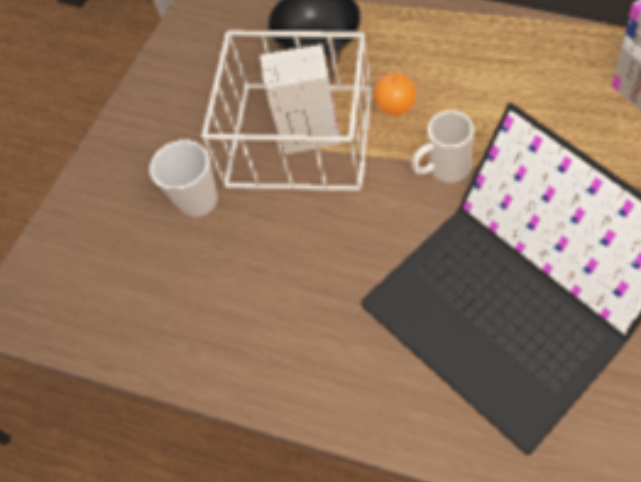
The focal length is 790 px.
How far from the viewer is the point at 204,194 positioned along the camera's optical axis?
3.986ft

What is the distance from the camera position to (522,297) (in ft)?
3.62

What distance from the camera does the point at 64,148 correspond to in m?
2.44

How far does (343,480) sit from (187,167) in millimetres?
925

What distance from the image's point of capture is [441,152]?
1165 millimetres

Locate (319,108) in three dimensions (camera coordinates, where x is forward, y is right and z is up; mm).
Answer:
(1208, 1, 203)

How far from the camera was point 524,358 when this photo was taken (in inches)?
41.68

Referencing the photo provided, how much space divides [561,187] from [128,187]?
679 millimetres

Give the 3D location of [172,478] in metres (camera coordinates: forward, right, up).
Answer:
(1.917, -0.329, -0.539)

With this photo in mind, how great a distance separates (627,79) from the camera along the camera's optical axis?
122.3cm

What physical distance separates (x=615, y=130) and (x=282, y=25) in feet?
1.99

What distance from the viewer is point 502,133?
3.581 feet

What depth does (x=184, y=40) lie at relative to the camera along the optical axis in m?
1.45
